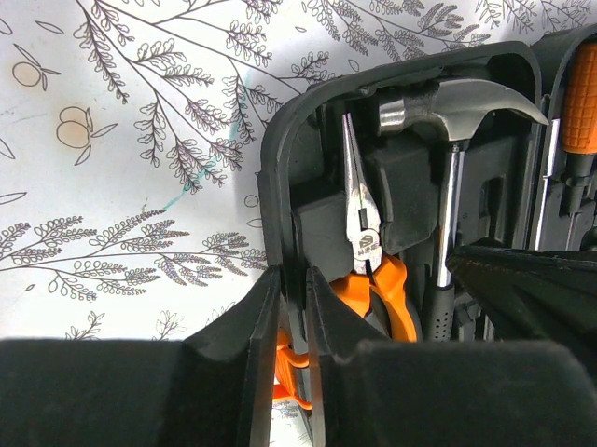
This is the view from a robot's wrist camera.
(1) If the image were flipped vertically, which would be further left, the orange screwdriver handle at column 580, row 93 or the hammer at column 457, row 98?
Solution: the hammer
(2) If the picture loses rows of pixels from its top, does the pliers at column 362, row 223 outlast the hammer at column 457, row 98?
Solution: yes
(3) With a dark bar growing down from the image's top, would the pliers at column 362, row 223 stay uncovered longer than the orange screwdriver handle at column 580, row 93?
Solution: yes
(4) Imagine a barrier running down the left edge of the frame. Which would be nearer to it sideways, the hammer at column 457, row 98 or the orange screwdriver handle at column 580, row 93?
Solution: the hammer
